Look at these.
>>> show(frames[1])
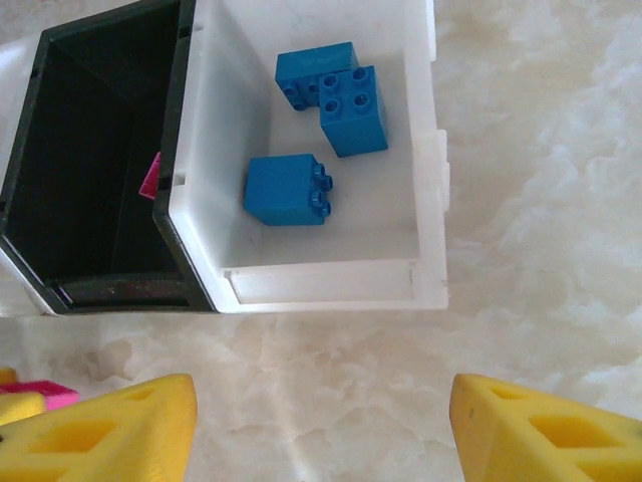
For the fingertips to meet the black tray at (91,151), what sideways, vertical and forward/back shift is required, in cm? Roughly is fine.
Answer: left by 16 cm, then up by 1 cm, then forward by 21 cm
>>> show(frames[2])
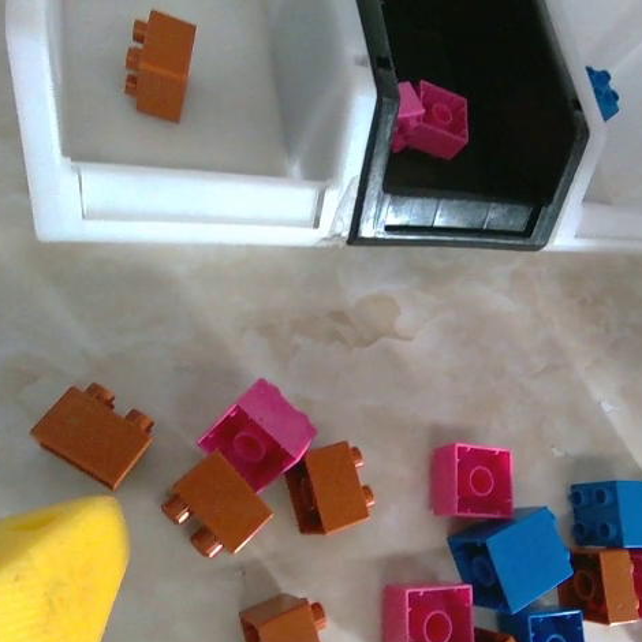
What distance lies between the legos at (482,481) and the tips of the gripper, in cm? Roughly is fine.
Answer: 16 cm
